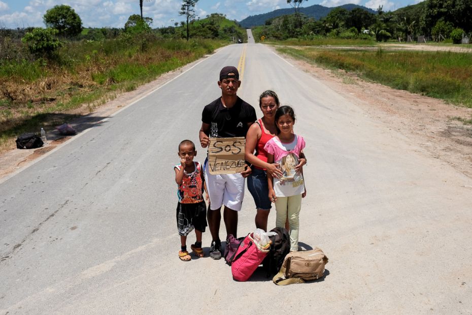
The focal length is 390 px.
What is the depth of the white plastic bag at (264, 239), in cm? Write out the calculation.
Opposite edges: (254, 230), (271, 242)
Real size ~ 19.6 cm
Size in pixels = sqrt((271 - 254)**2 + (242 - 230)**2) = 21 px
Depth = focal length * real size / size in pixels = 390 * 19.6 / 21 = 364.0 cm
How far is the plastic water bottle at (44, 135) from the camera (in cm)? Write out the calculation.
Opposite edges: (41, 127), (45, 144)
Real size ~ 39.7 cm
Size in pixels = sqrt((45 - 41)**2 + (144 - 127)**2) = 17 px
Depth = focal length * real size / size in pixels = 390 * 39.7 / 17 = 910.8 cm
